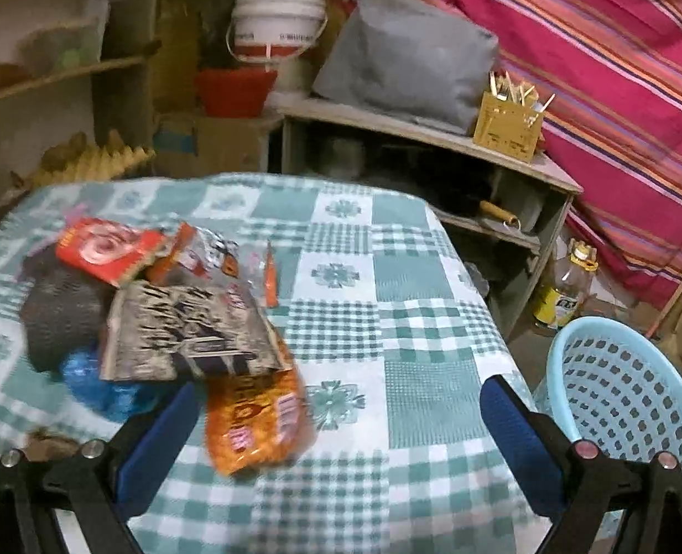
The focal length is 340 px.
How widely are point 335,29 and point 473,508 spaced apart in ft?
4.05

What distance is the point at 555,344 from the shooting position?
26.7 centimetres

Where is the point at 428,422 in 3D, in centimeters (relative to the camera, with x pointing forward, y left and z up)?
(22.0, -6.2, -10.3)

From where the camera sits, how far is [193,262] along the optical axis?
0.27m

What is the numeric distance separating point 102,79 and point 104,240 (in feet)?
2.76

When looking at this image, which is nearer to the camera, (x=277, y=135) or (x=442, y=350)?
(x=442, y=350)

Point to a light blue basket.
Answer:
[625, 402]

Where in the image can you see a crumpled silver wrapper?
(188, 330)

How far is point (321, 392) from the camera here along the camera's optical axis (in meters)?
0.23

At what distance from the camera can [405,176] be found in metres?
0.99

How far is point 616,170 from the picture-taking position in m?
0.86

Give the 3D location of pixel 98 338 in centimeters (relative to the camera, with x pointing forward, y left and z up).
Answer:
(19.3, 17.1, -4.3)

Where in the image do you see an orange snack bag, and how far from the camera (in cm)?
[254,418], 19.3 cm

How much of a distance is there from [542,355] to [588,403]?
718mm

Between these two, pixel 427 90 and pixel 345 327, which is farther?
pixel 427 90

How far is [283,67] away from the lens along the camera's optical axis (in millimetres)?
872

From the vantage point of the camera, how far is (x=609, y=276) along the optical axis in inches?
45.84

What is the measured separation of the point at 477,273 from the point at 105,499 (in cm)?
102.2

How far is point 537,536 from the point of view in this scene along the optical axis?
0.14m

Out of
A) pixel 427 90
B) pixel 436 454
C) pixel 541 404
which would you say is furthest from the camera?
pixel 427 90
